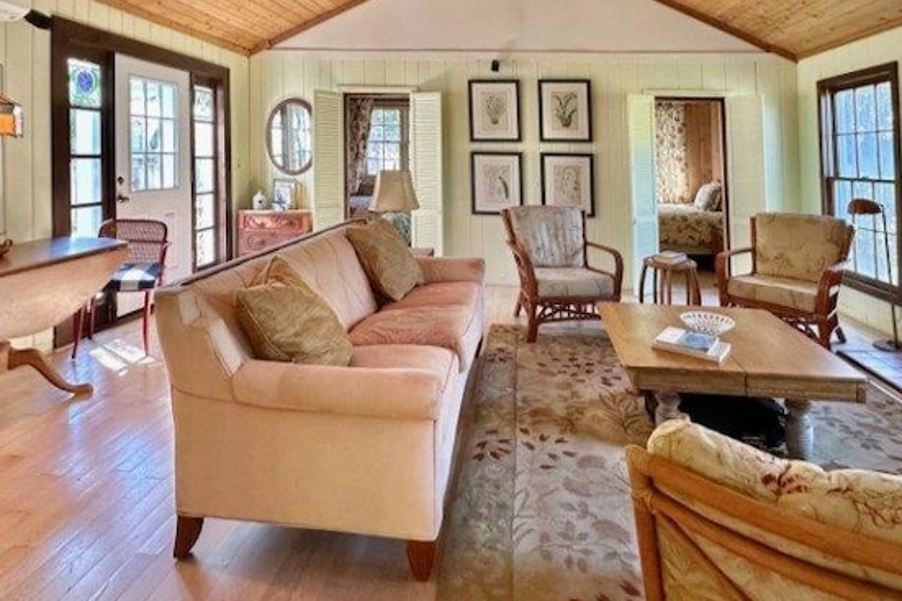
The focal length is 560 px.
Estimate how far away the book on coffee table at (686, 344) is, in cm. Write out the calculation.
Edges: (655, 336), (729, 353)
Physical size ≈ 32.6 cm
Size in the image = √((729 - 655)² + (353 - 336)²) = 76 px
Depth = focal length × physical size / size in the image = 560 × 32.6 / 76 = 240.2 cm
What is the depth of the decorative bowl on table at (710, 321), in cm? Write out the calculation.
Edges: (679, 316), (734, 328)
Physical size ≈ 27.4 cm
Size in the image = √((734 - 679)² + (328 - 316)²) = 56 px
Depth = focal length × physical size / size in the image = 560 × 27.4 / 56 = 274.0 cm
